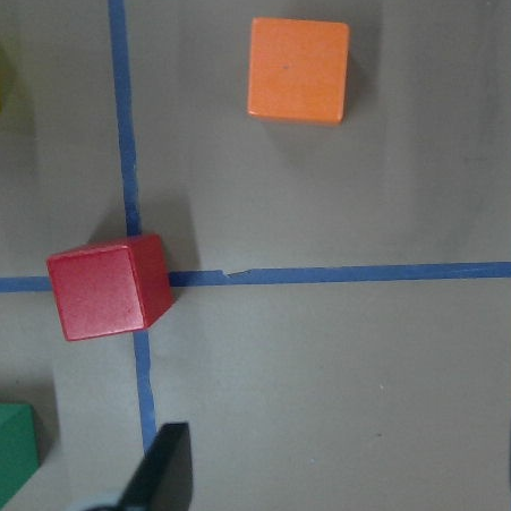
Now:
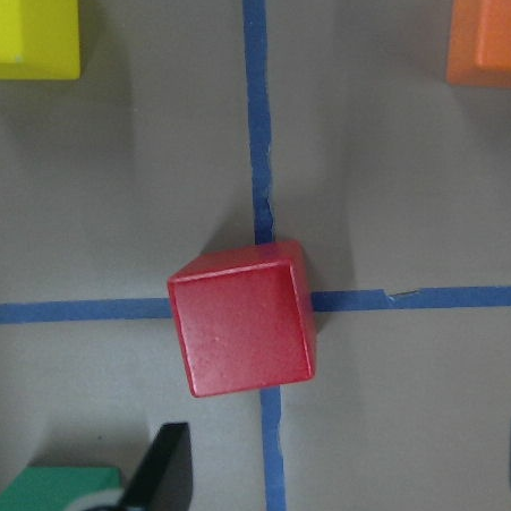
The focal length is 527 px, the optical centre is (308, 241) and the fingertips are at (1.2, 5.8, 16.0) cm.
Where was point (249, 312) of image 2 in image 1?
[102, 281]
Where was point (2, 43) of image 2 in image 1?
out of view
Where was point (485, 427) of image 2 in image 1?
[300, 373]
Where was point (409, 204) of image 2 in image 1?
[237, 207]
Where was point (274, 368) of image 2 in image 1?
[121, 320]
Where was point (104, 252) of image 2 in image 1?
[17, 241]
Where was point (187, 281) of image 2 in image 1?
[60, 259]
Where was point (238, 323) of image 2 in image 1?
[96, 288]
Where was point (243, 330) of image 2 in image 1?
[98, 293]
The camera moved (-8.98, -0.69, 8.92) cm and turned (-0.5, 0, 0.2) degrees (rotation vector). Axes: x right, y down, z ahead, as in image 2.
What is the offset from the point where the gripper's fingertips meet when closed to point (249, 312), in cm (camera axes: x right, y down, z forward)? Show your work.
In image 1: (102, 281)
Lens distortion: small
With the camera's turn undone = (102, 281) rotated by (0.5, 0, -0.2) degrees = (102, 277)
Parallax in x = 102 - 249 = -147 px
Pixels from centre = 102 - 308 = -206 px
Depth = (focal length * move right - pixels from centre * move ahead) / parallax = (527 * (-8.98) - (-206) * 8.92) / (-147) = (-4732.46 - (-1837.52)) / (-147) = -2894.94 / (-147) = 19.7 cm
Right of the camera = (x - centre x) * depth / focal length = (249 - 308) * 19.7 / 527 = -2.2 cm
Down from the camera = (y - centre y) * depth / focal length = (312 - 241) * 19.7 / 527 = 2.7 cm
Offset = (right, down, depth) - fingertips = (-2.2, 2.7, 19.7) - (1.2, 5.8, 16.0) = (-3.4, -3.1, 3.7) cm
Between the fingers? no
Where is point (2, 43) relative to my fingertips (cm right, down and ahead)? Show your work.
In image 1: out of view, so can't triangulate
Depth by eye: about 18.6 cm
Right of the camera = (x - centre x) * depth / focal length = (2 - 308) * 18.6 / 527 = -10.8 cm
Down from the camera = (y - centre y) * depth / focal length = (43 - 241) * 18.6 / 527 = -7.0 cm
Offset = (right, down, depth) - fingertips = (-10.8, -7.0, 18.6) - (1.2, 5.8, 16.0) = (-12.0, -12.8, 2.6) cm
Between the fingers? no
